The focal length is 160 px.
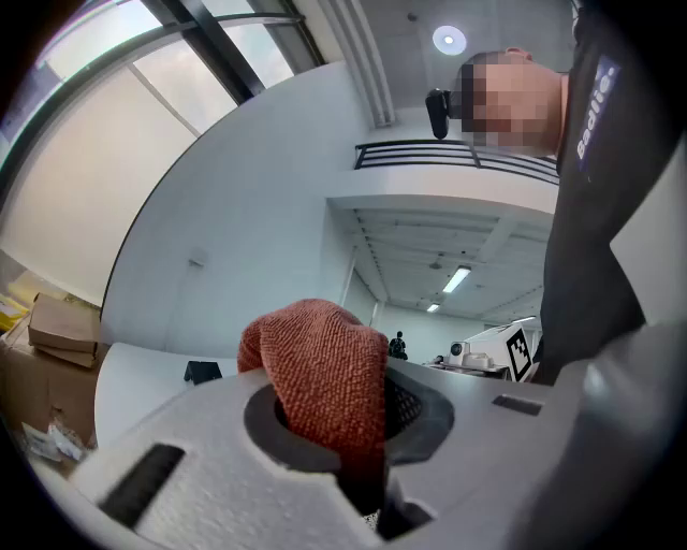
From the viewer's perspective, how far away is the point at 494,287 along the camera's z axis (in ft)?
8.166

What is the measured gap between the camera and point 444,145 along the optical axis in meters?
1.542

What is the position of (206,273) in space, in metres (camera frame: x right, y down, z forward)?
(-0.754, -0.005, 0.740)

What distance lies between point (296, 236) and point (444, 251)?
2.090 metres

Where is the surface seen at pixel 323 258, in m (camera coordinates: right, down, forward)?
(-0.224, -0.181, 1.812)

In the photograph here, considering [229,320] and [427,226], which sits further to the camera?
[427,226]

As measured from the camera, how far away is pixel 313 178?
1.419 meters

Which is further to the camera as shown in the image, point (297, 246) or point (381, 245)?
point (381, 245)

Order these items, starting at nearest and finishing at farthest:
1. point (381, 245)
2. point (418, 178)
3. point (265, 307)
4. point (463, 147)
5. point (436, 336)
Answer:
point (265, 307) → point (418, 178) → point (463, 147) → point (381, 245) → point (436, 336)

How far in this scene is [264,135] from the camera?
0.856 metres

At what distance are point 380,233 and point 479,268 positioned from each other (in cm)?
173.1

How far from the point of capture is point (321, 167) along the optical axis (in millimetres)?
1486

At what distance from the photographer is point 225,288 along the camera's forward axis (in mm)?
857

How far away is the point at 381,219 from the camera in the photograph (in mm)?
2088

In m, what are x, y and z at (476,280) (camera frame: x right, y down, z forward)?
(2.499, 0.124, 2.563)

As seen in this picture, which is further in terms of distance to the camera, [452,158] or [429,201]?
[452,158]

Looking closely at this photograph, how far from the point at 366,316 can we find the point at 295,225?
3626 millimetres

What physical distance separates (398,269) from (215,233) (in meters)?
3.102

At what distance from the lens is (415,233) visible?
207.6 centimetres

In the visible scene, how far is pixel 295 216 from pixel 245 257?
576 millimetres

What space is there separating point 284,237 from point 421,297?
4061 millimetres

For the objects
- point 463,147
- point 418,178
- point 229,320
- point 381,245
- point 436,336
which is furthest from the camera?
point 436,336

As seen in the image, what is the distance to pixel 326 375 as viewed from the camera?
0.066 metres
